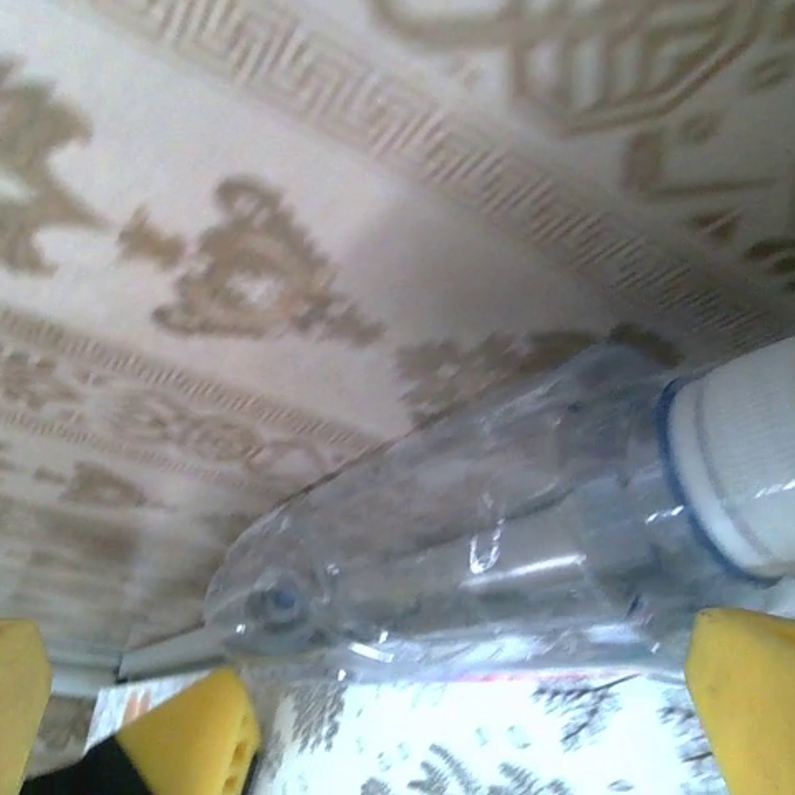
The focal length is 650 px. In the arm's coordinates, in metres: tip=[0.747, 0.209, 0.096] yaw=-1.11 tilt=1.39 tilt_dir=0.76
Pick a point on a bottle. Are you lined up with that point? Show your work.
Bottle: pixel (558, 525)
Spot straight below the gripper: (681, 717)
Offset right in the image: about 0.021 m (as if seen from straight overhead; perspective puts the point's pixel left of the landing spot)
Offset up in the image: about 0.015 m
Image right, in the arm's axes = (cos(yaw), sin(yaw)) = (cos(-1.11), sin(-1.11)) = (0.445, -0.896)
Image up, in the arm's axes = (-sin(yaw), cos(yaw)) = (0.896, 0.445)
Move = offset right * image right + offset up * image up = 0.021 * (0.445, -0.896) + 0.015 * (0.896, 0.445) = (0.023, -0.012) m
Target = tip + move = (0.747, 0.209) + (0.023, -0.012) = (0.770, 0.197) m
Distance to move = sqrt(0.023^2 + (-0.012)^2) = 0.026 m
Lined up (within 0.02 m)? 0.026 >= 0.02, so no
